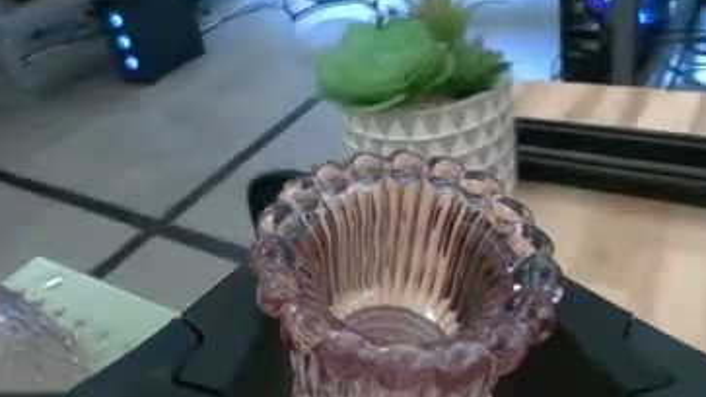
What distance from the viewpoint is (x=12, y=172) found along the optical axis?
2.818 metres

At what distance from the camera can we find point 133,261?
206.6 cm

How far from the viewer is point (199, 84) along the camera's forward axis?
129.41 inches

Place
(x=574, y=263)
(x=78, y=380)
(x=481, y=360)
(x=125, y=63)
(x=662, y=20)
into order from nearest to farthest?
(x=481, y=360) → (x=78, y=380) → (x=574, y=263) → (x=662, y=20) → (x=125, y=63)

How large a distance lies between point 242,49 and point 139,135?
97.8cm

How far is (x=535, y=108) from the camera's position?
652 mm

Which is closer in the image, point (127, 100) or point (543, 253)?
point (543, 253)

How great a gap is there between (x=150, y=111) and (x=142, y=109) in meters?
0.049

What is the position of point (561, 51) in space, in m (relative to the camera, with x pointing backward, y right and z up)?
(-2.322, 0.766, 0.543)

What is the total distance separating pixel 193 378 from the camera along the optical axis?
6.1cm

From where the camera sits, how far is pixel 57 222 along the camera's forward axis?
2.358m

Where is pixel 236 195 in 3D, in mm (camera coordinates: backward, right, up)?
(-2304, -429, 12)

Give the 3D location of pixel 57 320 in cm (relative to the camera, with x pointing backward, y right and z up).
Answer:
(-27.3, -12.9, -5.3)

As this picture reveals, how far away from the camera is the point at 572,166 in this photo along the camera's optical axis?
0.538 metres

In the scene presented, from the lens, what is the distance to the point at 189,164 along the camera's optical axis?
2.560 metres

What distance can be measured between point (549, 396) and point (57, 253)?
2.372m

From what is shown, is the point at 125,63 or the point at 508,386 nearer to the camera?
the point at 508,386

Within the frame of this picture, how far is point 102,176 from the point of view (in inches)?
103.02

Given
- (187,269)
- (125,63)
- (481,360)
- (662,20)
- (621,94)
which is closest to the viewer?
(481,360)

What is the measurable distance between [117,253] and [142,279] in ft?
0.663

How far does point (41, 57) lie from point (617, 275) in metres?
3.683

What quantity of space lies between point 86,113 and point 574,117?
10.173ft

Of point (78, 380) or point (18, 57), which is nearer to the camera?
point (78, 380)
